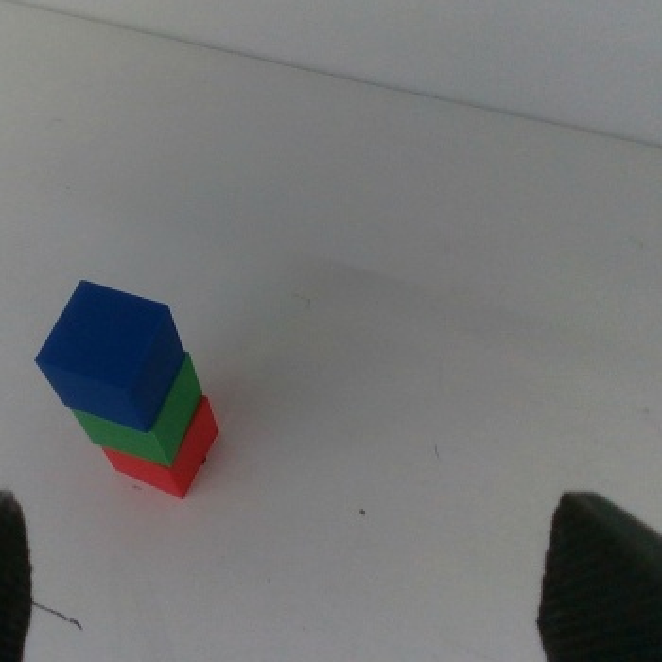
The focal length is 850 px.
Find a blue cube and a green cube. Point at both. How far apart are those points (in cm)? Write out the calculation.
Blue cube: pixel (110, 358), depth ≈ 40.9 cm
Green cube: pixel (152, 445), depth ≈ 45.6 cm
Gap in the image plane ≈ 5.1 cm
Depth gap = 45.6 - 40.9 = 4.7 cm
Straight-line distance = sqrt(gap in the image plane^2 + depth gap^2) = sqrt(5.1^2 + 4.7^2) = 6.9 cm
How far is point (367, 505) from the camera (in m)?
0.510
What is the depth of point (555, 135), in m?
0.647
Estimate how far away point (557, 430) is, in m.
0.521
